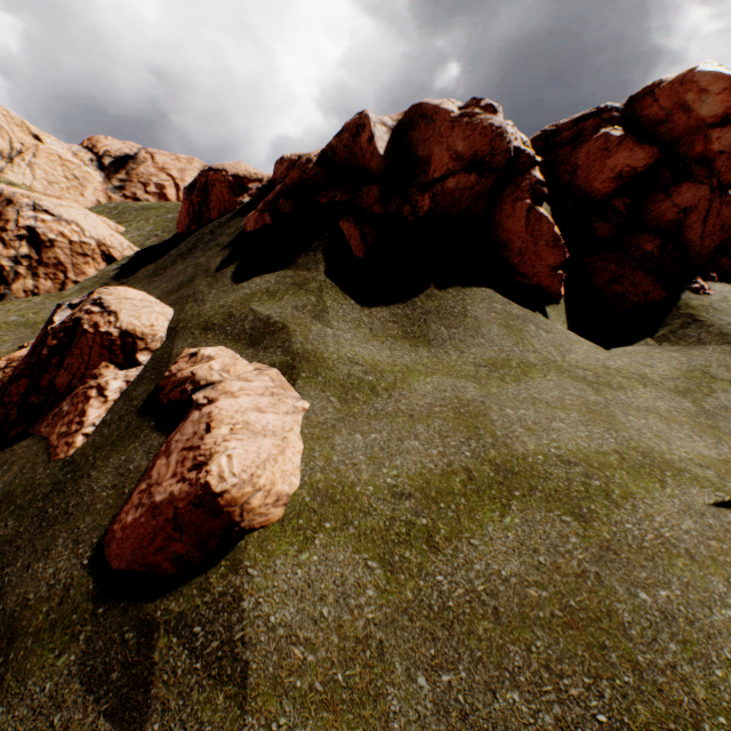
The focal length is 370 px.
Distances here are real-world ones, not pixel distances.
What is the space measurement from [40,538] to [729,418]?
14581 mm

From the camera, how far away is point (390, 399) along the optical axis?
7523 millimetres

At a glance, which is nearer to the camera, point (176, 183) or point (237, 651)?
point (237, 651)

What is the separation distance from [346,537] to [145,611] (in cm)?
258

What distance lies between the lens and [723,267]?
1588cm

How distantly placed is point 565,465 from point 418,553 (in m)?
3.02

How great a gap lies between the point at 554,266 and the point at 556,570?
9.80m

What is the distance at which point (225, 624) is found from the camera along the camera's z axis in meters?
4.21

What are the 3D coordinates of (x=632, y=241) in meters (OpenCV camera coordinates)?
(11.12, -5.17, 15.24)

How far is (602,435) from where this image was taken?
704 cm

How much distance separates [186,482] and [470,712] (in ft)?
14.3

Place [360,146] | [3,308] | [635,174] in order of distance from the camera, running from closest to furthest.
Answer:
1. [360,146]
2. [635,174]
3. [3,308]

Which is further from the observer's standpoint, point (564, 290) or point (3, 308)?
point (3, 308)

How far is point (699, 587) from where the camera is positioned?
479cm

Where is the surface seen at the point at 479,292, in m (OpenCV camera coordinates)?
(3.35, -2.14, 10.77)

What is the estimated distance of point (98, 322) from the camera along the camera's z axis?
374 inches

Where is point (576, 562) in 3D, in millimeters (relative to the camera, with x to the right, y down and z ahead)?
(2890, 2702, 5012)

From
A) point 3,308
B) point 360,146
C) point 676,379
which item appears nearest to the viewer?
point 676,379

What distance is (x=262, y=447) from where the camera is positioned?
18.6 feet

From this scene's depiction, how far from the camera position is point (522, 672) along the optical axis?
13.8ft

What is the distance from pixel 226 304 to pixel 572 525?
30.4 ft

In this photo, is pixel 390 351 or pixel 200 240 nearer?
pixel 390 351

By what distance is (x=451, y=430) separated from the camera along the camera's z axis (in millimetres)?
6684
